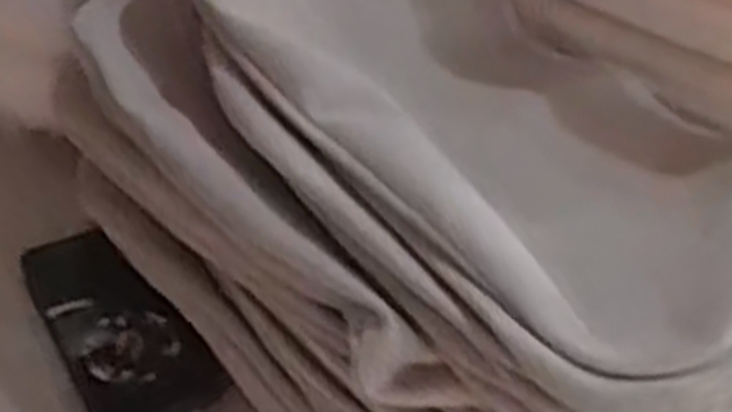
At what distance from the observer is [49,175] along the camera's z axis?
0.813 meters

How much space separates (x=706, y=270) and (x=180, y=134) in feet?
1.040

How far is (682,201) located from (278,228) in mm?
227

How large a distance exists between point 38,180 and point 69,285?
0.307 feet

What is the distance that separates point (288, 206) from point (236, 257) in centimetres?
4.3

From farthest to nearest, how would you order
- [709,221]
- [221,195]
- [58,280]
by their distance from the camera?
1. [58,280]
2. [221,195]
3. [709,221]

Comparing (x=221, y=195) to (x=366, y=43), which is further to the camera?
(x=366, y=43)

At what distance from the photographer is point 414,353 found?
0.598m

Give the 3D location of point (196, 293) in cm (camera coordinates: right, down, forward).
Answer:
(-10.3, 5.3, 70.1)

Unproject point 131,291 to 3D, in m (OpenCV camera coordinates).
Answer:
(-0.152, 0.056, 0.751)

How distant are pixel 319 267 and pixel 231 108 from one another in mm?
112

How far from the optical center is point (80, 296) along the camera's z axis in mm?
759

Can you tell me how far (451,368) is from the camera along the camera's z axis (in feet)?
1.955

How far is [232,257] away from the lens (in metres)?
0.665

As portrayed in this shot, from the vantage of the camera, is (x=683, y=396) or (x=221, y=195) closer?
(x=683, y=396)

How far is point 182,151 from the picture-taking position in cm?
68.8

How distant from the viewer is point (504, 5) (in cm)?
82.3

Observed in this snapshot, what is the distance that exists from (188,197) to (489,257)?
0.650ft

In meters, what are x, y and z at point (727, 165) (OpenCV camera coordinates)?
(0.213, -0.023, 0.660)

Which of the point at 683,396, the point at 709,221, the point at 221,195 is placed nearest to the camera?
the point at 683,396

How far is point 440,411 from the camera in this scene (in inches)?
23.44

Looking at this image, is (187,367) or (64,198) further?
(64,198)

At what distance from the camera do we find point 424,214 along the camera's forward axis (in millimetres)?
613
